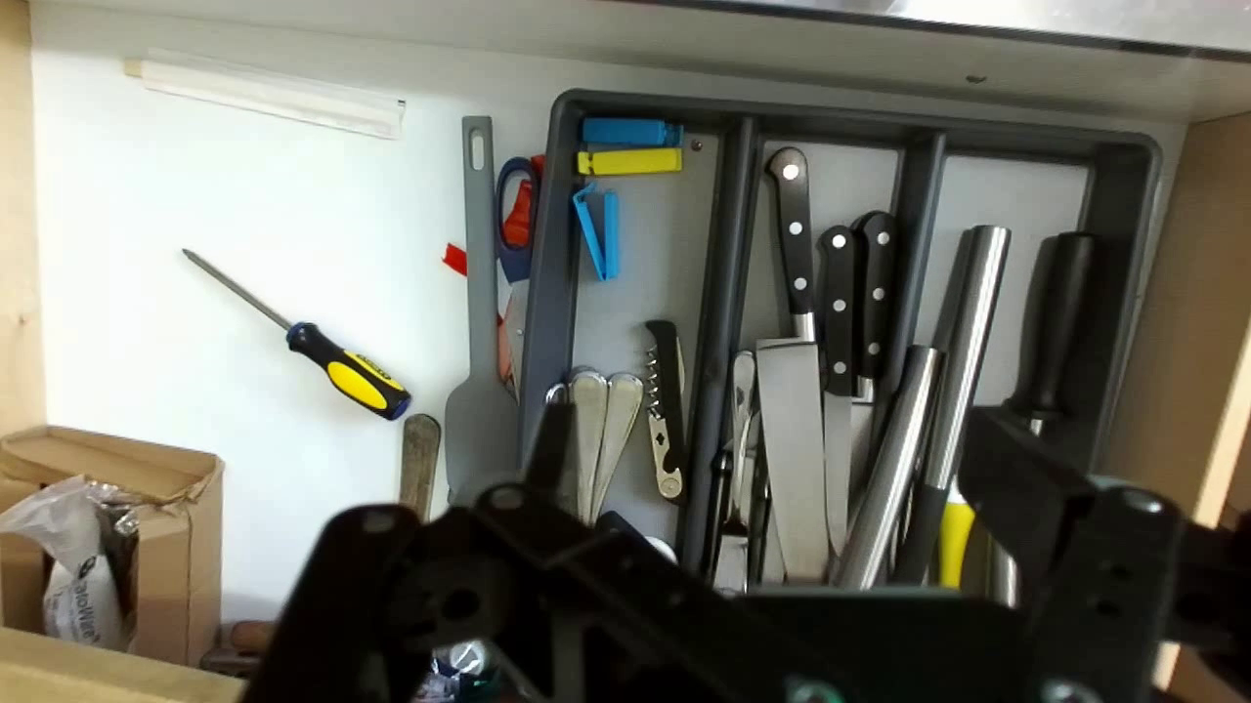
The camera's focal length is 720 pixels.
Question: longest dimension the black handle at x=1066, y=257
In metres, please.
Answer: 0.111m

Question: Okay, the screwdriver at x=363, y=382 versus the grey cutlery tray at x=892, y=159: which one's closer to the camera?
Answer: the grey cutlery tray

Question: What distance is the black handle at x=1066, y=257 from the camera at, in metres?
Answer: 0.413m

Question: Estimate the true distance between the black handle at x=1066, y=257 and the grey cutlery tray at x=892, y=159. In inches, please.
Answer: 4.4in

